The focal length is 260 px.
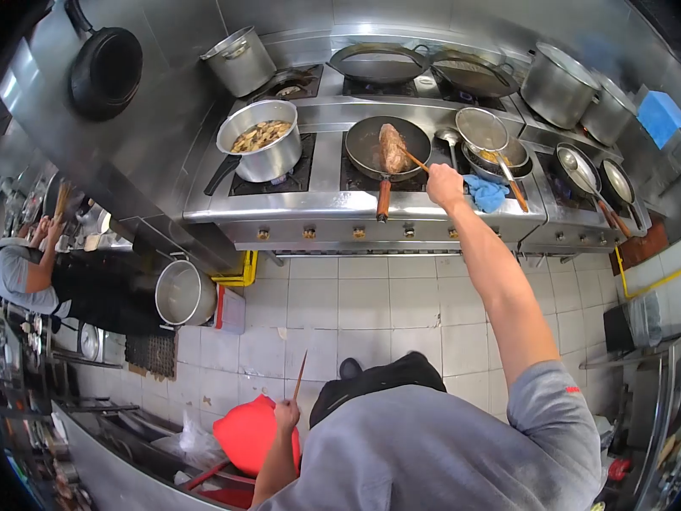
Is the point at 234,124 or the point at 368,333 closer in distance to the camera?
the point at 234,124

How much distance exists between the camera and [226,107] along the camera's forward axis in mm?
927

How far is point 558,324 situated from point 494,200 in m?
1.27

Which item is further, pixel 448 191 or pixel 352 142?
pixel 352 142

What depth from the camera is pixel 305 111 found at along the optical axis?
1.03 metres

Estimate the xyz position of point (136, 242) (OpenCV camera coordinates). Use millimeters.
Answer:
(-1171, -75, 1157)

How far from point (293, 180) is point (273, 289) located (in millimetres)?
857

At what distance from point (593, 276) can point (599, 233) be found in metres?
0.79

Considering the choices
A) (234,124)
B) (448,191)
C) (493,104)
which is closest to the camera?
(448,191)

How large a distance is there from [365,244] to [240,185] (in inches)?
30.17

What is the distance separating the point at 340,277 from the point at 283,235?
43.0 cm

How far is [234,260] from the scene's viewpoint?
128.2cm

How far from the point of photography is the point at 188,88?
2.522ft

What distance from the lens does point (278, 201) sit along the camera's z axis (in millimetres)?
1014

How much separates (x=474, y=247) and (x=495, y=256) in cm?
4.4

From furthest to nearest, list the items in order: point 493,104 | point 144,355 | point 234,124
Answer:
point 144,355
point 493,104
point 234,124

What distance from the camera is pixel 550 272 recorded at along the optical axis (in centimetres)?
135.7

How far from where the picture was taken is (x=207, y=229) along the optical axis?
1094 millimetres

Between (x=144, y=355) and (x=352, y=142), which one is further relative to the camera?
(x=144, y=355)

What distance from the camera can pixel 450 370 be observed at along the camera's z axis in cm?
123.6

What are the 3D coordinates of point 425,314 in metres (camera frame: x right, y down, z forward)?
(0.482, 0.336, 1.422)

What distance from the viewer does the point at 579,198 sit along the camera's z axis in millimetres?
743

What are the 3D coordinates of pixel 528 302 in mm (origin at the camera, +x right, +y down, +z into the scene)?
(238, 60, 265)
